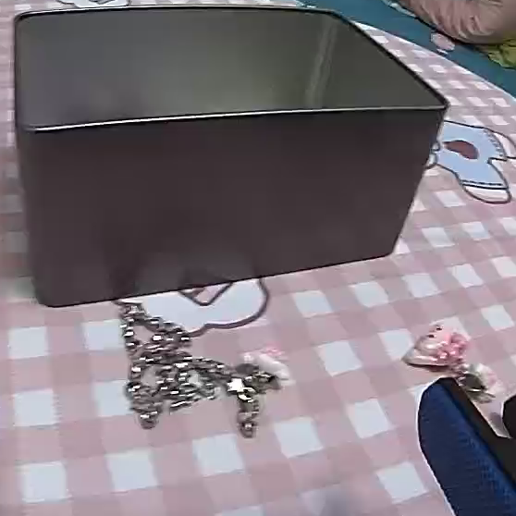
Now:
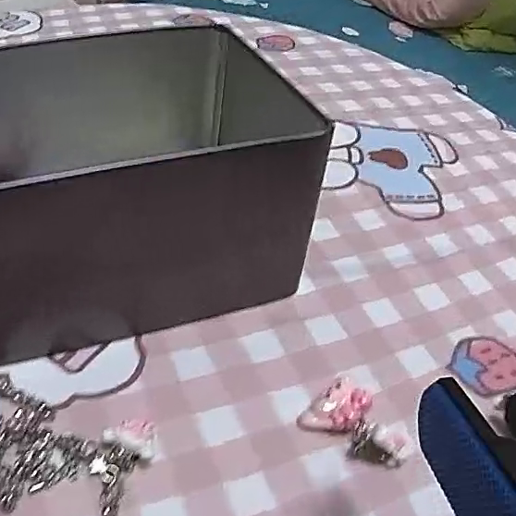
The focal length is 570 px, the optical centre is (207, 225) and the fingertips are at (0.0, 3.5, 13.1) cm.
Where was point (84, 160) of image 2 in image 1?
[226, 107]
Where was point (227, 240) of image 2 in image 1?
[351, 194]
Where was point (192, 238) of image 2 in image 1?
[325, 188]
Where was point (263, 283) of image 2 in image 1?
[370, 239]
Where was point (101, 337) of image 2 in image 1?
[226, 276]
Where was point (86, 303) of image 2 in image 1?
[216, 243]
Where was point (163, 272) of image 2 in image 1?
[294, 217]
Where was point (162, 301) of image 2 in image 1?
[281, 249]
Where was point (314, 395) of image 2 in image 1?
[417, 337]
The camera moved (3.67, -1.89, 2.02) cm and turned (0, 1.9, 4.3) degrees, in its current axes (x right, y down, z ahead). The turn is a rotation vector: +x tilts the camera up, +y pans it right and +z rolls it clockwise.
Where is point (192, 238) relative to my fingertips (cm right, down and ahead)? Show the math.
In image 1: (325, 188)
Lens distortion: small
Corrected for the turn = (325, 188) rotated by (0, -1.9, -4.3) degrees = (302, 180)
Disparity in x = 302 − 192 = 110 px
Pixels from centre = 302 − 207 = 95 px
Depth = (focal length × move right − pixels from centre × move ahead) ÷ disparity = (570 × 3.67 − 95 × 2.02) ÷ 110 = (2091.9 − 191.9) ÷ 110 = 1900 ÷ 110 = 17.3 cm
Right of the camera = (x − centre x) × depth ÷ focal length = (192 − 207) × 17.3 ÷ 570 = -0.5 cm
Down from the camera = (y − centre y) × depth ÷ focal length = (238 − 225) × 17.3 ÷ 570 = 0.4 cm
Offset = (right, down, depth) − fingertips = (-0.5, 0.4, 17.3) − (0.0, 3.5, 13.1) = (-0.5, -3.1, 4.2) cm
Between the fingers? no
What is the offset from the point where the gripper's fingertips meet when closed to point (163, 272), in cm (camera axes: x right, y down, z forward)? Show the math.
In image 1: (294, 217)
Lens distortion: small
Corrected for the turn = (294, 217) rotated by (0, -1.9, -4.3) degrees = (274, 211)
Disparity in x = 274 − 163 = 111 px
Pixels from centre = 274 − 207 = 67 px
Depth = (focal length × move right − pixels from centre × move ahead) ÷ disparity = (570 × 3.67 − 67 × 2.02) ÷ 111 = (2091.9 − 135.34) ÷ 111 = 1956.56 ÷ 111 = 17.6 cm
Right of the camera = (x − centre x) × depth ÷ focal length = (163 − 207) × 17.6 ÷ 570 = -1.4 cm
Down from the camera = (y − centre y) × depth ÷ focal length = (272 − 225) × 17.6 ÷ 570 = 1.5 cm
Offset = (right, down, depth) − fingertips = (-1.4, 1.5, 17.6) − (0.0, 3.5, 13.1) = (-1.4, -2.0, 4.5) cm
Between the fingers? no
